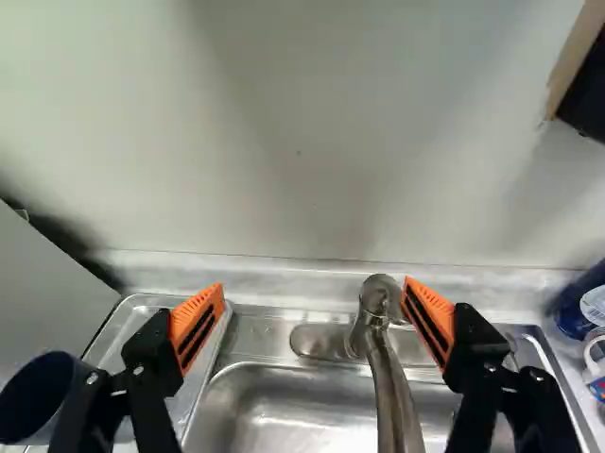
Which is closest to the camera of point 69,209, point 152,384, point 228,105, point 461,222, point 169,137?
point 152,384

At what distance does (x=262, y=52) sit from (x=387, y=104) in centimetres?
12.2

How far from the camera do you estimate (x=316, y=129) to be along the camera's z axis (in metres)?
0.241

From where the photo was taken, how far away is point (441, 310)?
0.451ft

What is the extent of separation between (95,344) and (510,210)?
689 mm

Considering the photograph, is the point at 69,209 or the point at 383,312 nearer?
the point at 383,312

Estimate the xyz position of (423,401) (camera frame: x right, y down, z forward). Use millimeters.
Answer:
(186, 275, 371)

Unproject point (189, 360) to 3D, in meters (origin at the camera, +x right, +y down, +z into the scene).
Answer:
(-0.072, 0.074, 0.133)

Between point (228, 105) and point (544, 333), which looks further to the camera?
point (544, 333)

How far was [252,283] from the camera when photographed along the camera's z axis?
0.435 metres

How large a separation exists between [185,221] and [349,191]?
0.875ft

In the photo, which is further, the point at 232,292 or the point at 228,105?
the point at 232,292

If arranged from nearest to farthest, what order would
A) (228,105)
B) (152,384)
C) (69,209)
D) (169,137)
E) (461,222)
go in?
(152,384) < (228,105) < (169,137) < (461,222) < (69,209)

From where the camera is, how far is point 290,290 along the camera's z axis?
1.439 ft

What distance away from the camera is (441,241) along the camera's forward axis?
34.6cm

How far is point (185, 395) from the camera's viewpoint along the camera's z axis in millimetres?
349

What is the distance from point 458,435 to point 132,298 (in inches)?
22.16

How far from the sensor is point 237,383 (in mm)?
404

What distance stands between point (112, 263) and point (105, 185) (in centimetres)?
19.1

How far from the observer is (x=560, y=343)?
0.373m

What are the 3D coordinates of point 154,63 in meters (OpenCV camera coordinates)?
(-0.148, -0.163, 0.210)

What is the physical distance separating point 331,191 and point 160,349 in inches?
9.48

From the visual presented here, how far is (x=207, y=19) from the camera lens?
0.600 feet
